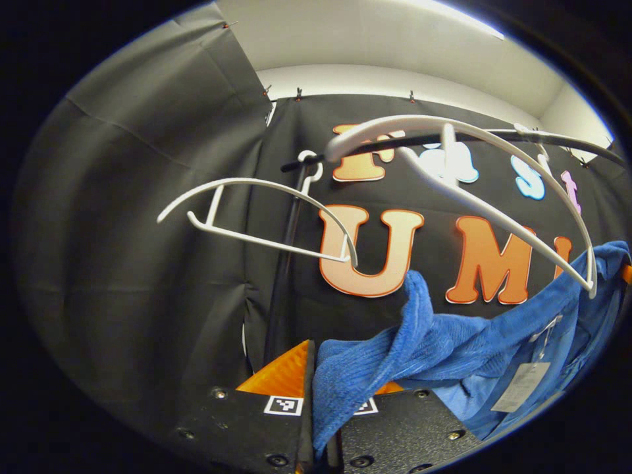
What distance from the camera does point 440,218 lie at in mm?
558

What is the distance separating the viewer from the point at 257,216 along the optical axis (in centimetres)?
76.8

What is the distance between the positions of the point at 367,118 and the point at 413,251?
635 millimetres

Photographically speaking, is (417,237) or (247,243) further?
(247,243)

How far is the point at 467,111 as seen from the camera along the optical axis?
2.035ft

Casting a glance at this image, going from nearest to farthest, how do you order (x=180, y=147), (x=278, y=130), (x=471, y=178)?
(x=180, y=147), (x=471, y=178), (x=278, y=130)

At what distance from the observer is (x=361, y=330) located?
1.918 feet

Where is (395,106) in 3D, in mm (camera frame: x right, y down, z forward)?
(349, -663, 714)

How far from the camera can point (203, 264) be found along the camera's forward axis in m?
0.578

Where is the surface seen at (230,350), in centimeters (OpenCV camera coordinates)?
(-32.0, 47.1, 62.2)

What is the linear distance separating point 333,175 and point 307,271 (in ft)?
1.246

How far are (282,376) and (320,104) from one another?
1092 millimetres

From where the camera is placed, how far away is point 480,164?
552 millimetres

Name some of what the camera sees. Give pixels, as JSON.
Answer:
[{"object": "white plastic hangers", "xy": [448, 158]}]

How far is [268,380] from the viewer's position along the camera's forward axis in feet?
0.272

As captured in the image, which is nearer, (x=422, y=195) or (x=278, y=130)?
(x=422, y=195)

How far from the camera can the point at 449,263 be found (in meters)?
0.527

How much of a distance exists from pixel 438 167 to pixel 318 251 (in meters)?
0.531
